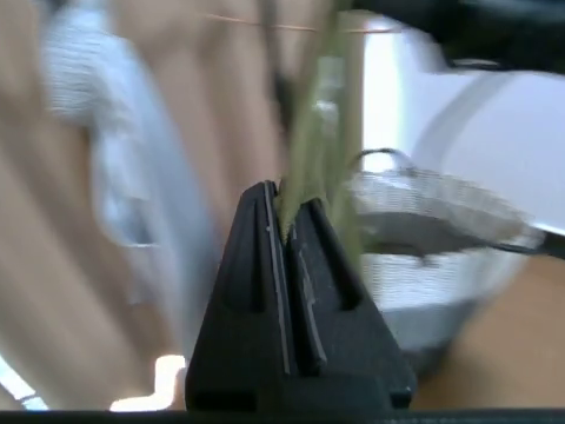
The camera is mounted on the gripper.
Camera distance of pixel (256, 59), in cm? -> I'd estimate 83.1 centimeters.
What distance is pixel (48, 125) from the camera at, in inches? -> About 22.3 inches.
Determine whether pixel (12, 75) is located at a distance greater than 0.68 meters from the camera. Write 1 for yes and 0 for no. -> 0
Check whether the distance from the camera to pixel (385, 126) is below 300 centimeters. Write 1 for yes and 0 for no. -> 1
